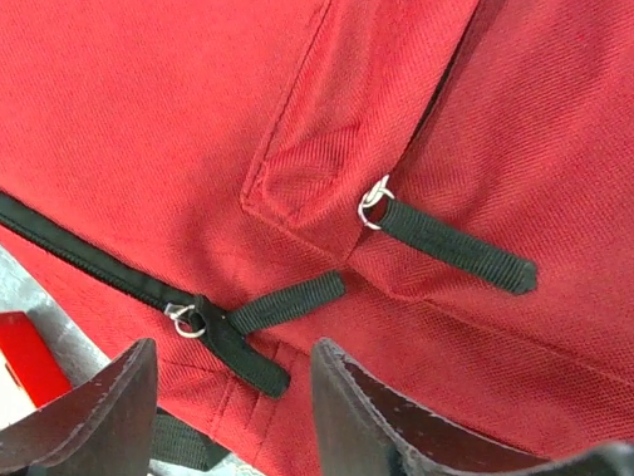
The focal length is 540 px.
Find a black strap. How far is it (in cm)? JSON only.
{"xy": [413, 227], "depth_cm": 16.1}
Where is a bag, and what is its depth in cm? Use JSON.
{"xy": [440, 175], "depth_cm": 16.6}
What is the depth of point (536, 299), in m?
0.15
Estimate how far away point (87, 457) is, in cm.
7.9
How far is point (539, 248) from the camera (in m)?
0.16
